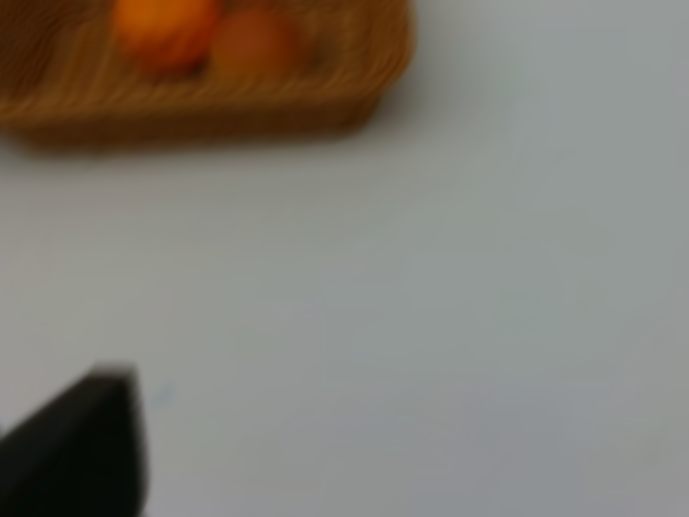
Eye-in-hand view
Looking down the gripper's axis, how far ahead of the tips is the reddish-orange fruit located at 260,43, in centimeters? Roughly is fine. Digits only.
43
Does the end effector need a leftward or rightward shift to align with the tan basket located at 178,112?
left
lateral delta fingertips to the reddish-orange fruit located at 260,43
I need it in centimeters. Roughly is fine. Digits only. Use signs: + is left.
10
